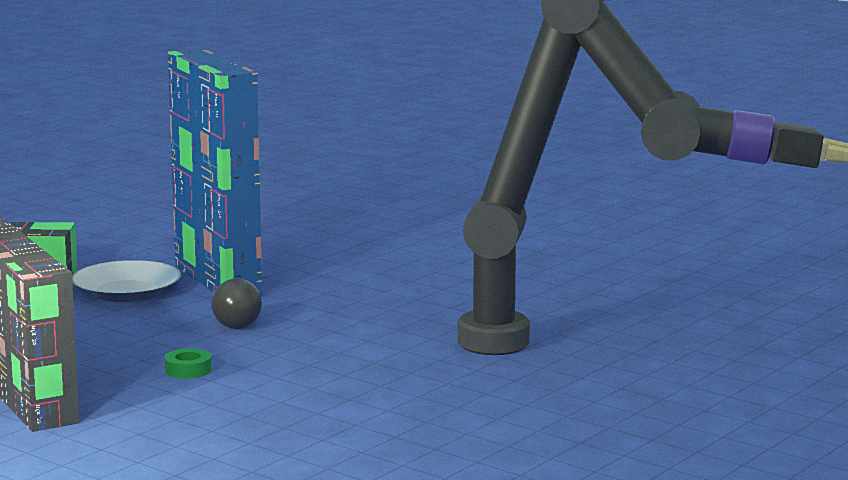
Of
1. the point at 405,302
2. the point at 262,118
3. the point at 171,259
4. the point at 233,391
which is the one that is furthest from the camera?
the point at 262,118

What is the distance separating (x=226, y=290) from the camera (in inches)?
101.21

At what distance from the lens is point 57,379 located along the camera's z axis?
2249mm

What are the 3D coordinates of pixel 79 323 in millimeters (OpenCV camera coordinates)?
(-460, 112, 2621)

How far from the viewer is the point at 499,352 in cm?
249.9

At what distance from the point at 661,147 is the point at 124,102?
1812 mm

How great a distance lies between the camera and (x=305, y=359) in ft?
8.161

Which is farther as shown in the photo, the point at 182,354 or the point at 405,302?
the point at 405,302

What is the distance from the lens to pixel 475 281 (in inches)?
98.80

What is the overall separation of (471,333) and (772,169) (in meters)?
1.100

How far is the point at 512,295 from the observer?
8.238ft

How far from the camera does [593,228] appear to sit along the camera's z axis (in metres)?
3.066

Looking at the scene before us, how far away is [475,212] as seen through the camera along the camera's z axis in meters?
2.459

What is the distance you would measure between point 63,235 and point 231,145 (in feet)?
0.962

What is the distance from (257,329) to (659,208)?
85.3cm

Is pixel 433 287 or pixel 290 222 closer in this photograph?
pixel 433 287

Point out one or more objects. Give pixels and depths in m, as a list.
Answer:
- ball (236,303): 2.564 m
- plate (126,279): 2.792 m

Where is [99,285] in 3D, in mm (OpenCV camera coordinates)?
(-458, 64, 2765)
